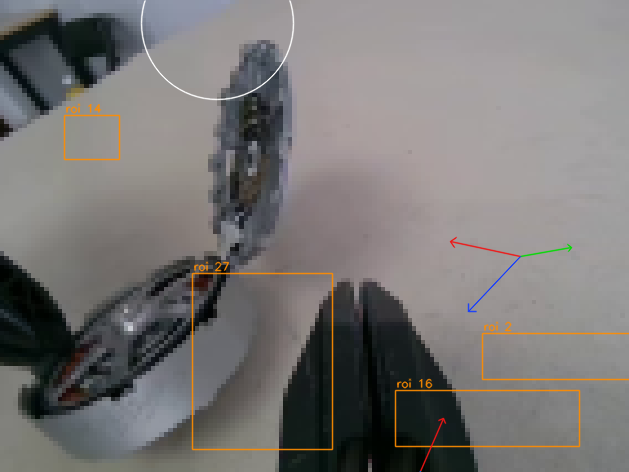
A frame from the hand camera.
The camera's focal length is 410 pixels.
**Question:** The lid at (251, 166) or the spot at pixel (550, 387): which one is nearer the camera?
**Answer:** the spot at pixel (550, 387)

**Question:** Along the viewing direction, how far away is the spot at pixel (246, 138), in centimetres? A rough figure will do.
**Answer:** 16 centimetres

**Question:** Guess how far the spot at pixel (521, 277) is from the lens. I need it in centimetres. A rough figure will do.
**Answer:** 16 centimetres

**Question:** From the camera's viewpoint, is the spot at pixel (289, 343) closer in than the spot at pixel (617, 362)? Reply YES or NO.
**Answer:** NO

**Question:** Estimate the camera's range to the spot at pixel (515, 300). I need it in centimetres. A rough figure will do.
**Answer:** 16 centimetres

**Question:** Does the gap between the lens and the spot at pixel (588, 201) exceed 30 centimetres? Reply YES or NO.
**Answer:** NO

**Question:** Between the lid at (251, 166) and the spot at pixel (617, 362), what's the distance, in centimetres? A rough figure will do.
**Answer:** 14 centimetres

